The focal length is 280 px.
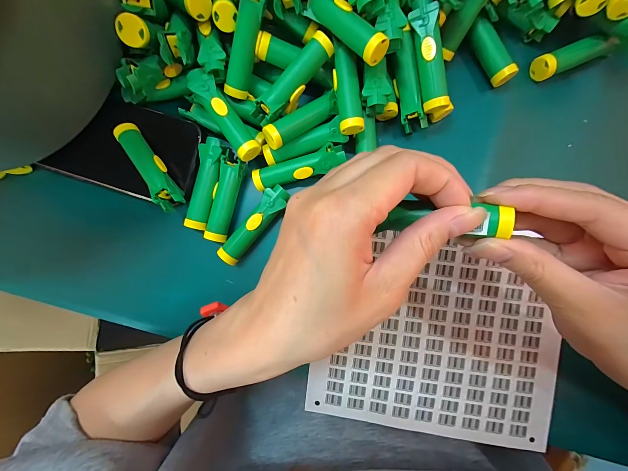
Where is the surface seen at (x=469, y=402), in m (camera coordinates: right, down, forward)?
(0.135, 0.145, 0.243)

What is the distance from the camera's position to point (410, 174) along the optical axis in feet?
0.396

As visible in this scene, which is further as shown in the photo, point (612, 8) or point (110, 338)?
point (110, 338)

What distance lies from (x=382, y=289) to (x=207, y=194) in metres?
0.185

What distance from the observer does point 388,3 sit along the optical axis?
0.197 meters

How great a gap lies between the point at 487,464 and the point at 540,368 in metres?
0.108

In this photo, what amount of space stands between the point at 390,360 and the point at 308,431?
0.116 meters

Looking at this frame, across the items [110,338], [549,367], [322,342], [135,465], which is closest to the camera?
[322,342]

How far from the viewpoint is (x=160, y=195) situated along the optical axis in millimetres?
233

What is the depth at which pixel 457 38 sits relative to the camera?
0.232 metres

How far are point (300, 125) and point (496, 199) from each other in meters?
0.160

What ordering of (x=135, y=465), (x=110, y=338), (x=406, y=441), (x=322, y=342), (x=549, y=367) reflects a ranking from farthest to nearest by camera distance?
(x=110, y=338) → (x=406, y=441) → (x=549, y=367) → (x=135, y=465) → (x=322, y=342)

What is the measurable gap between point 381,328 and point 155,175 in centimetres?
23.3

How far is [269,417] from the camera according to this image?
0.314m

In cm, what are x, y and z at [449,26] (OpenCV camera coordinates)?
(11.1, -17.2, 22.9)

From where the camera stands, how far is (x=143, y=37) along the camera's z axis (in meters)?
0.196

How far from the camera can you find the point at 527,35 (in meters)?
0.245

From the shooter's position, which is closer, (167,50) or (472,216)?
(472,216)

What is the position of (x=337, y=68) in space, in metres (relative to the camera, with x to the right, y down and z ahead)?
(0.019, -0.133, 0.223)

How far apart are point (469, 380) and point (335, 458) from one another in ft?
0.463

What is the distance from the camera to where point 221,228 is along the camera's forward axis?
249mm

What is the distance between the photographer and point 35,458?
0.587ft
